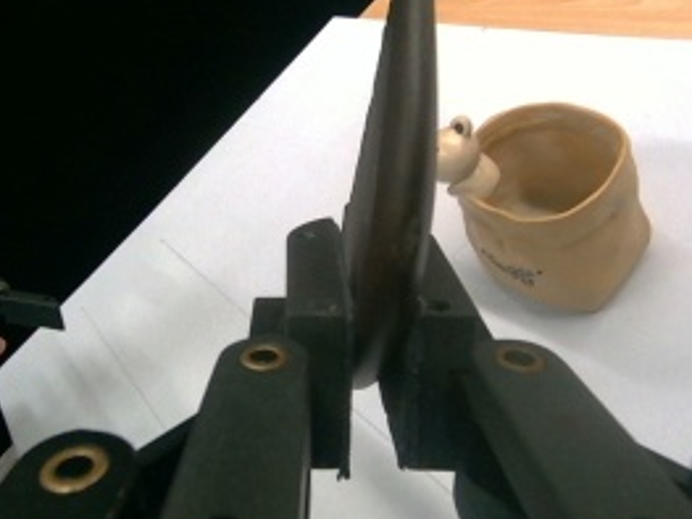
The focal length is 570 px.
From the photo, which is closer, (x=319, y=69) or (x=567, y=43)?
(x=567, y=43)

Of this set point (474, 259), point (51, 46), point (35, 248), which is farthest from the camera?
point (35, 248)

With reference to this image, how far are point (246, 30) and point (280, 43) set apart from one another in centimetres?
8.2

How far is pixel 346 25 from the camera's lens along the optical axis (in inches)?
22.84

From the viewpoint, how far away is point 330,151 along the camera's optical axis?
0.471 metres

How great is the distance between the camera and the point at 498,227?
25.9 centimetres

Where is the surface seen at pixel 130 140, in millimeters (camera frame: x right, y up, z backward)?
(-375, 206, -960)

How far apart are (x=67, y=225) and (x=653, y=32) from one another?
34.50 inches

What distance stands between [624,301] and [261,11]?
3.130 ft

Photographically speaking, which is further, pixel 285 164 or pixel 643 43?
pixel 285 164

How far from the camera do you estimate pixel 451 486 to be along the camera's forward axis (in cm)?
27.5

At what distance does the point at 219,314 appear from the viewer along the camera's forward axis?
0.420 metres

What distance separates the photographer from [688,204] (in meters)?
0.298

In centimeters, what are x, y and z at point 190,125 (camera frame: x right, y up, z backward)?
(-28.5, 24.6, -102.2)

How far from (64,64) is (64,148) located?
13.3 centimetres

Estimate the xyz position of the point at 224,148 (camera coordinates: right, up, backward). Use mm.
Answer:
(-120, 109, -553)

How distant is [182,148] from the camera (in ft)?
3.362

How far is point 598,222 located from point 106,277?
43.1 centimetres

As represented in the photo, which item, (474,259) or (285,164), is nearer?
(474,259)

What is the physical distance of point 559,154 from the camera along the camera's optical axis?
0.292 m

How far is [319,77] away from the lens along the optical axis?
54.6 centimetres

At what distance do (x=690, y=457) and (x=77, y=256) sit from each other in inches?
37.39

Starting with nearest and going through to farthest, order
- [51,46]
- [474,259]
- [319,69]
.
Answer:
[474,259]
[319,69]
[51,46]
